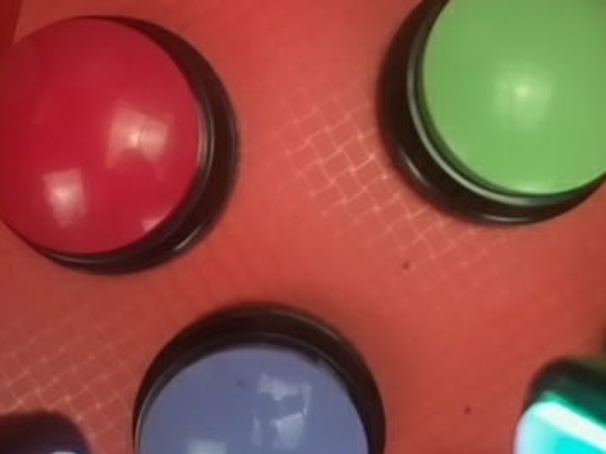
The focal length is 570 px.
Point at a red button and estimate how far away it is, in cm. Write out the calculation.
Pixel: (88, 114)
Opposite edges: (88, 19), (88, 254)
Span in the image = 254 − 19 = 235 px
Real span ≈ 6.9 cm
Depth = focal length × real span ÷ span in the image = 570 × 6.9 ÷ 235 = 16.7 cm
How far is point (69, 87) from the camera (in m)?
0.162
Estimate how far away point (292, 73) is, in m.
0.198
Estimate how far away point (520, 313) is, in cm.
20.3
